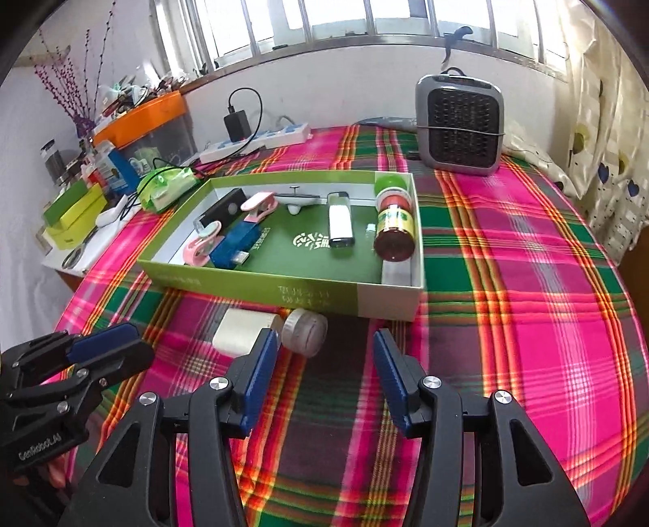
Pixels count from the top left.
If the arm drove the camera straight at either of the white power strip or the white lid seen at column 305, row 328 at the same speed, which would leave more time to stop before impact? the white power strip
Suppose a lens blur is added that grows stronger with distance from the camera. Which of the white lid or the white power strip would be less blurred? the white lid
